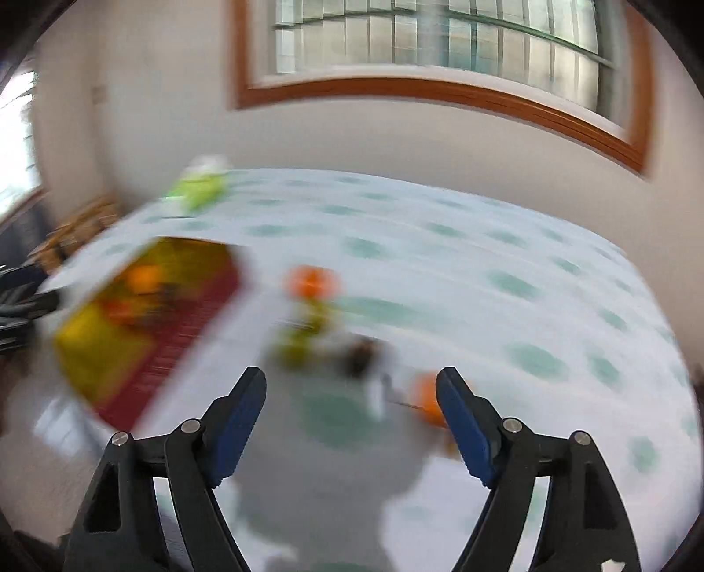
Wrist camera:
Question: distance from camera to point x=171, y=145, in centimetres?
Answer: 107.4

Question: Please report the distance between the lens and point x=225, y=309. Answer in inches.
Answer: 10.6

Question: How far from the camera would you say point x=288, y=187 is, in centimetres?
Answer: 56.9

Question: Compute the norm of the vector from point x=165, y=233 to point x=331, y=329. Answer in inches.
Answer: 16.5

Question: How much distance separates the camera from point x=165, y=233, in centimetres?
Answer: 43.3

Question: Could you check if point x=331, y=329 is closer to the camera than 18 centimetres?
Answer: No.

